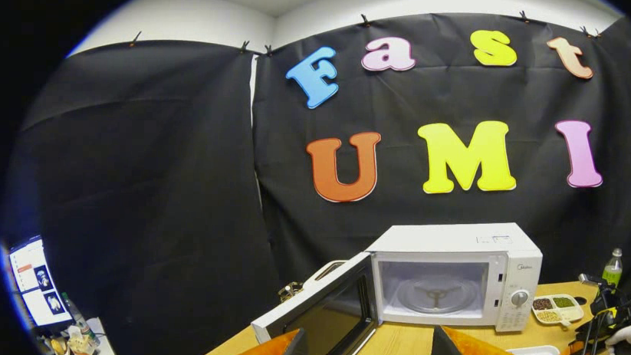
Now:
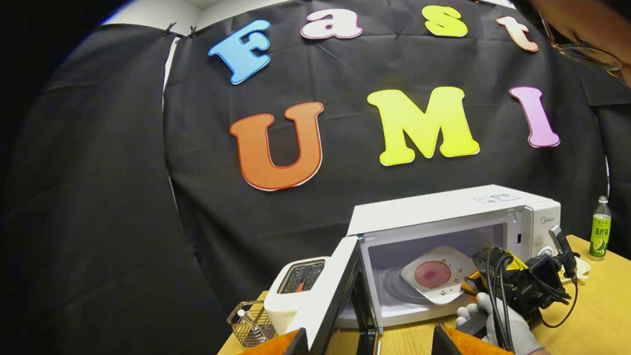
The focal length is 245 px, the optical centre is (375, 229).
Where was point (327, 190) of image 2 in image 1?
[378, 207]
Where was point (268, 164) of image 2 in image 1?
[334, 180]
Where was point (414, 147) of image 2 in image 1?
[454, 179]
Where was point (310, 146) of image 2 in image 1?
[368, 169]
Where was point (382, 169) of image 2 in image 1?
[425, 196]
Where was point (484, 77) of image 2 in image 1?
[531, 109]
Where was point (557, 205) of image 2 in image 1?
[538, 255]
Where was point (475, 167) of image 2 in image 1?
[511, 202]
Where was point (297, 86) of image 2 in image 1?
[360, 115]
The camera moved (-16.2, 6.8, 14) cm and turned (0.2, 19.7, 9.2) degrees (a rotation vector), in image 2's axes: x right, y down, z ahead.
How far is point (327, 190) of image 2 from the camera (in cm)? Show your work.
In image 1: (378, 207)
Lens distortion: too large to triangulate
Depth by eye ≈ 70.7 cm
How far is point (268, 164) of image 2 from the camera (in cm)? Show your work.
In image 1: (334, 180)
Lens distortion: too large to triangulate
Depth by eye ≈ 66.6 cm
